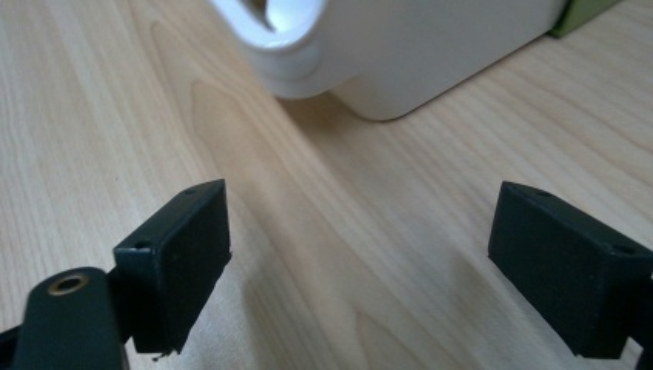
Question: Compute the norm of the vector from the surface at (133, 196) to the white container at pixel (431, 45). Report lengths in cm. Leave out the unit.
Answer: 12.3

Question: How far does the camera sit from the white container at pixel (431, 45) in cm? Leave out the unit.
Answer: 11.3

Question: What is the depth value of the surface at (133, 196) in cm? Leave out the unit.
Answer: 12.9

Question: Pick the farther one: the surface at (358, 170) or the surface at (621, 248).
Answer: surface at (358, 170)

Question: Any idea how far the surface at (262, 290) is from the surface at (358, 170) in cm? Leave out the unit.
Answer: 5.6

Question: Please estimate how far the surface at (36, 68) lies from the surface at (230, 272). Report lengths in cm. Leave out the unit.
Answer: 15.7

